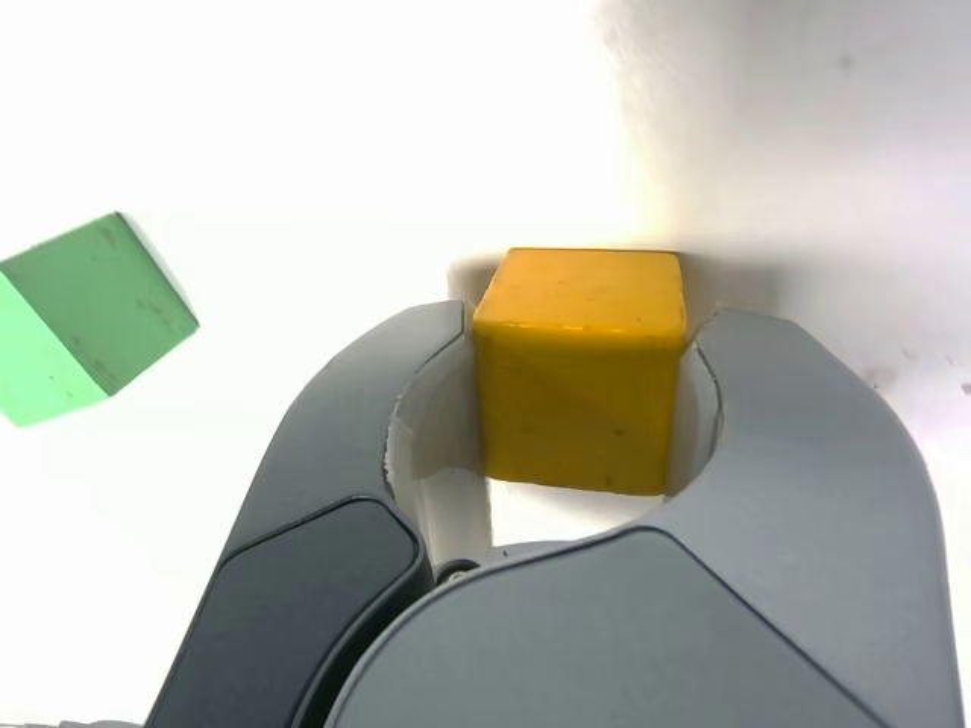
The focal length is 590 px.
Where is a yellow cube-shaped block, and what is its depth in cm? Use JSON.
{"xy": [578, 369], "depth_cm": 10.9}
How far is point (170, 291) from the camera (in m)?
0.175
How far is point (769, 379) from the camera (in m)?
0.083
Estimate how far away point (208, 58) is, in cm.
13.8
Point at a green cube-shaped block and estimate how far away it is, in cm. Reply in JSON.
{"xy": [88, 317], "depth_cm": 15.1}
